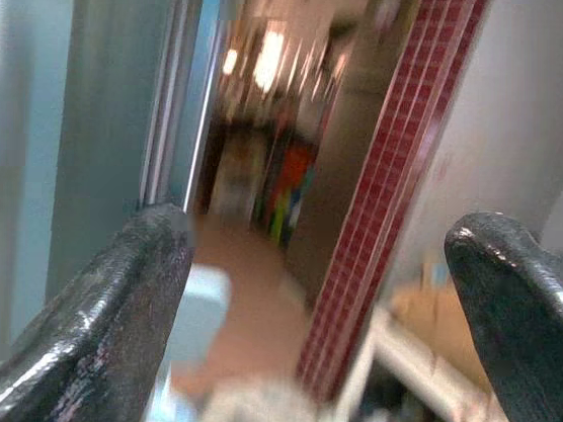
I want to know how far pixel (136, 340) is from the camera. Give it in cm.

About 7.1 centimetres.

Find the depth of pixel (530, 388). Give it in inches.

About 2.7 inches.

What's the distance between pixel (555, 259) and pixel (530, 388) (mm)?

About 23 millimetres.

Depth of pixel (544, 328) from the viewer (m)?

About 0.065 metres.

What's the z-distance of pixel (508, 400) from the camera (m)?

About 0.077 metres.

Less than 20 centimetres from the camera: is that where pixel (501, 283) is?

Yes.

